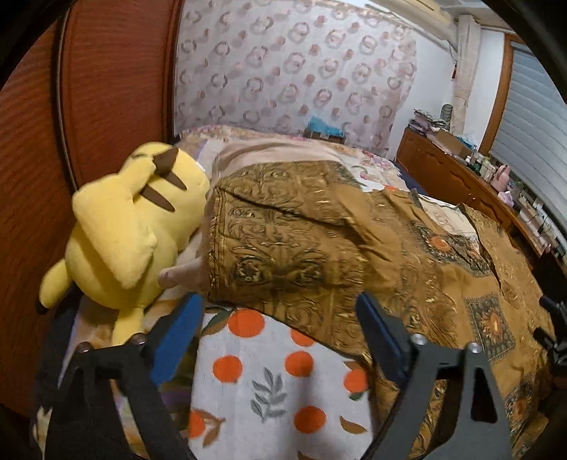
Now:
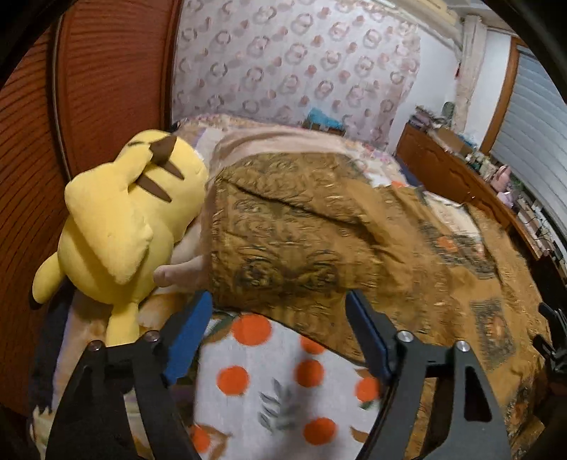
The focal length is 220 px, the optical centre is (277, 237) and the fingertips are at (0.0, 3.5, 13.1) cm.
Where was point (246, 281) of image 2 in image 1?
[240, 278]
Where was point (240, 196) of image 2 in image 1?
[236, 204]
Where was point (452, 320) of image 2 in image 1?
[444, 315]
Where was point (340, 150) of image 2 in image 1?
[332, 157]
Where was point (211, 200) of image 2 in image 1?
[210, 208]
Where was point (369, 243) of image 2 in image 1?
[356, 243]
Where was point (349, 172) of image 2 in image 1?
[339, 178]
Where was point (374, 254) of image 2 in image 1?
[360, 253]
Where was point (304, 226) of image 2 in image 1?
[294, 229]
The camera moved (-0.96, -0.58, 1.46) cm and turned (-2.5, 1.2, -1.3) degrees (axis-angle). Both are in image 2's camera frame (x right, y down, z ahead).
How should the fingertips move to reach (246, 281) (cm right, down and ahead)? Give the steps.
In image 1: (240, 278)
Lens distortion: small
Without the rotation = (240, 278) rotated by (2.5, -1.2, 1.3) degrees = (235, 267)
Shift in y = 267 - 281 = -14 px
Pixels from centre = 267 - 237 = 30 px
Depth = (focal length × move down - pixels from centre × move ahead) / shift = (220 × (-0.58) - 30 × 1.46) / (-14) = (-127.6 - 43.8) / (-14) = -171.4 / (-14) = 12.2 cm
Right of the camera = (x - centre x) × depth / focal length = (246 - 277) × 12.2 / 220 = -1.7 cm
Down from the camera = (y - centre y) × depth / focal length = (281 - 237) × 12.2 / 220 = 2.4 cm
Offset = (right, down, depth) - fingertips = (-1.7, 2.4, 12.2) - (0.0, 3.5, 13.1) = (-1.7, -1.1, -0.9) cm
Between the fingers? maybe
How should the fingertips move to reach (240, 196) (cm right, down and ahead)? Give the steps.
In image 1: (236, 204)
Lens distortion: small
Without the rotation = (236, 204) rotated by (2.5, -1.2, 1.3) degrees = (232, 193)
Shift in x = 232 - 240 = -8 px, too small to triangulate
Depth ≈ 16.5 cm
Right of the camera = (x - centre x) × depth / focal length = (240 - 277) × 16.5 / 220 = -2.8 cm
Down from the camera = (y - centre y) × depth / focal length = (196 - 237) × 16.5 / 220 = -3.1 cm
Offset = (right, down, depth) - fingertips = (-2.8, -3.1, 16.5) - (0.0, 3.5, 13.1) = (-2.8, -6.6, 3.4) cm
Between the fingers? no
